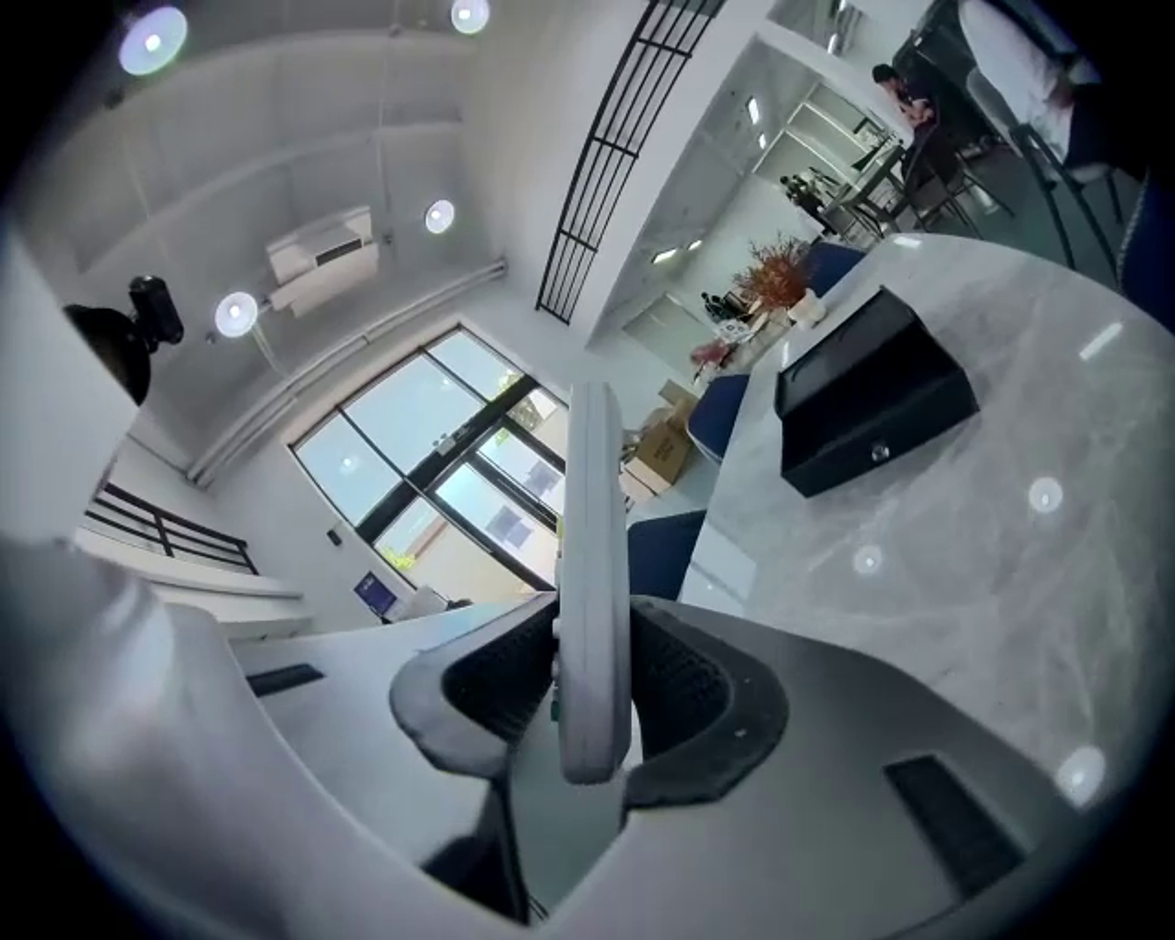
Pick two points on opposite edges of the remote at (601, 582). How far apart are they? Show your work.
True size ≈ 2.4 cm
Edges: (557, 583), (629, 582)
Size in the image = sqrt((629 - 557)^2 + (583 - 582)^2) = 72 px
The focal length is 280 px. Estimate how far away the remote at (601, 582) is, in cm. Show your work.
Distance from the camera = focal length * true size / size in the image = 280 * 2.4 / 72 = 9.3 cm
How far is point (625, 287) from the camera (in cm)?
416.2
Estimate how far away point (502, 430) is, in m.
3.864
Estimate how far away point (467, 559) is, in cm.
312.3
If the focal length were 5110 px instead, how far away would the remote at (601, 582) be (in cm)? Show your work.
Distance from the camera = focal length * true size / size in the image = 5110 * 2.4 / 72 = 170.3 cm
